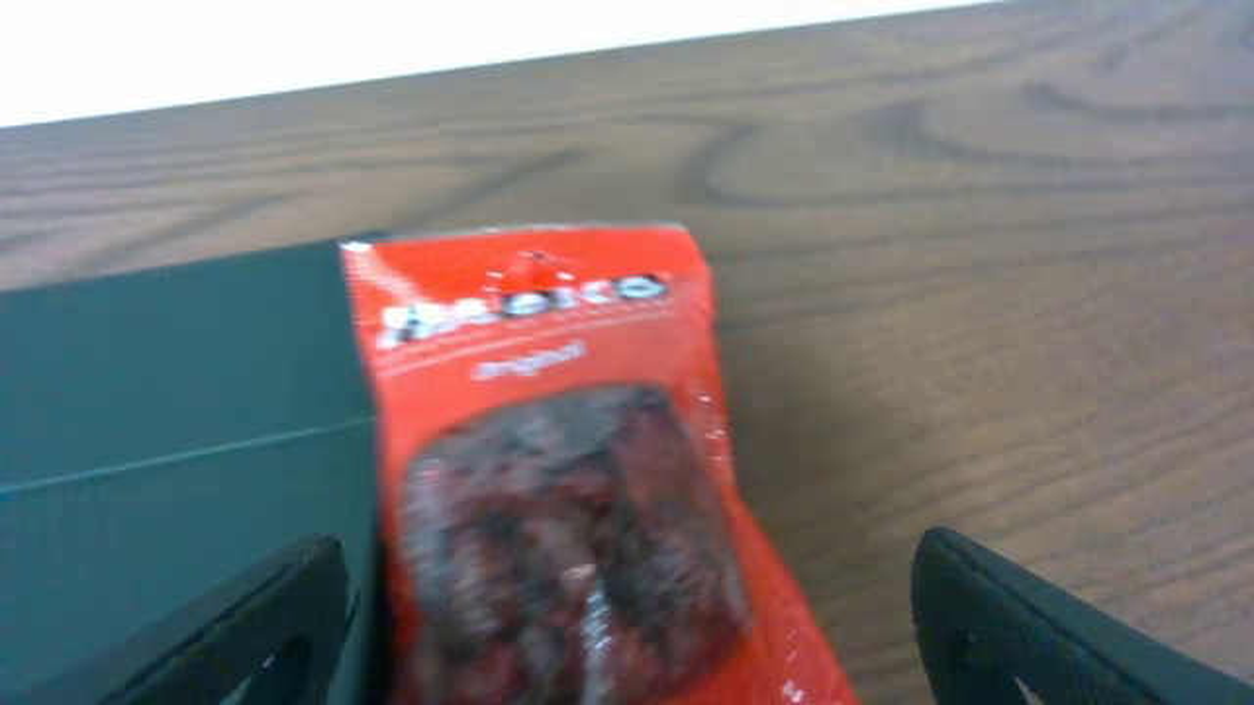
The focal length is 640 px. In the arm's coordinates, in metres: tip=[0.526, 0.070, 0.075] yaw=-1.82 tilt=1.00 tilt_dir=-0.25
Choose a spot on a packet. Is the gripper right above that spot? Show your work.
Packet: at (594, 588)
Going straight down, the gripper lands at: (622, 640)
Offset right in the picture ≈ -0.007 m
Offset up in the picture ≈ 0.012 m
Picture right, in the arm's axes = (cos(yaw), sin(yaw)) = (cos(-1.82), sin(-1.82)) = (-0.247, -0.969)
Picture up, in the arm's axes = (-sin(yaw), cos(yaw)) = (0.969, -0.247)
Move = offset right × picture right + offset up × picture up = -0.007 × (-0.247, -0.969) + 0.012 × (0.969, -0.247) = (0.013, 0.004) m
Target = tip + move = (0.526, 0.070) + (0.013, 0.004) = (0.539, 0.074) m
Distance to move = √(0.013² + 0.004²) = 0.014 m
Lined up (within 0.02 m)? 0.014 < 0.02, so yes
